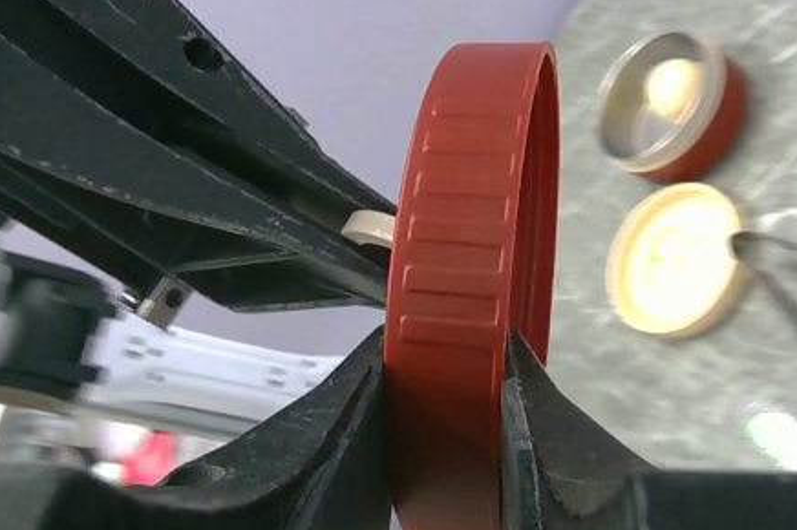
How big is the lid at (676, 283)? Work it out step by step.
Real size ~ 11.9 cm
Edge pixels: (676, 185), (676, 337)
Size in the image = 337 - 185 = 152 px
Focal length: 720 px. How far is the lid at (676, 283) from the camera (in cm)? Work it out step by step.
Depth = focal length * real size / size in the image = 720 * 11.9 / 152 = 56.4 cm
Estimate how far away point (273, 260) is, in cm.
18.8
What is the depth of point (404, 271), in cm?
11.6
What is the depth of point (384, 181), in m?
0.852
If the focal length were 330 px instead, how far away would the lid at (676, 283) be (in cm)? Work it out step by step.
Depth = focal length * real size / size in the image = 330 * 11.9 / 152 = 25.8 cm
